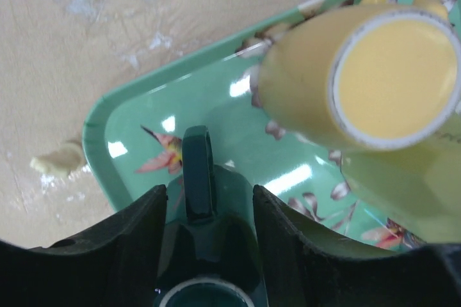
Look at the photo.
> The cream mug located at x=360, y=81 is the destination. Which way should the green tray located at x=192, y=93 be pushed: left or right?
Right
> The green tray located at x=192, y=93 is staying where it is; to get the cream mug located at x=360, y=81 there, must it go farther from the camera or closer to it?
Farther
